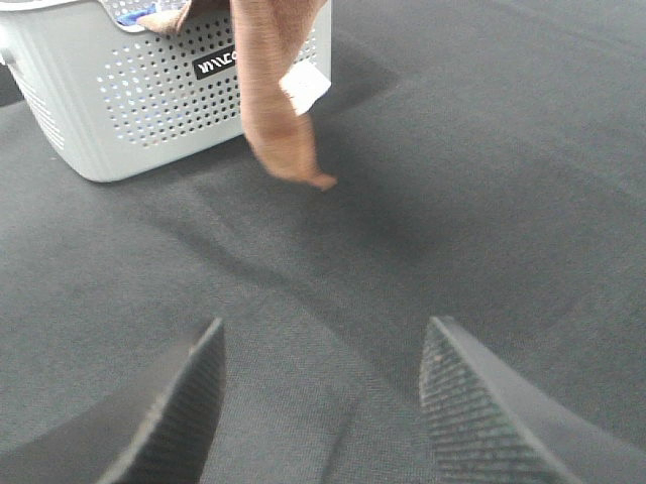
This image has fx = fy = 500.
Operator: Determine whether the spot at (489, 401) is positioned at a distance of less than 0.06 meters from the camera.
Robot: no
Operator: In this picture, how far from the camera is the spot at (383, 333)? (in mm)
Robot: 341 millimeters
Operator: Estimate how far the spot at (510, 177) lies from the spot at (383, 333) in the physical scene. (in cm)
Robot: 19.7 centimeters
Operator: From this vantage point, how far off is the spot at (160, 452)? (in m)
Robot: 0.075 meters
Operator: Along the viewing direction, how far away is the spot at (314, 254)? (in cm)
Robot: 39.1 centimeters
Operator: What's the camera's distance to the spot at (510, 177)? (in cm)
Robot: 44.4 centimeters
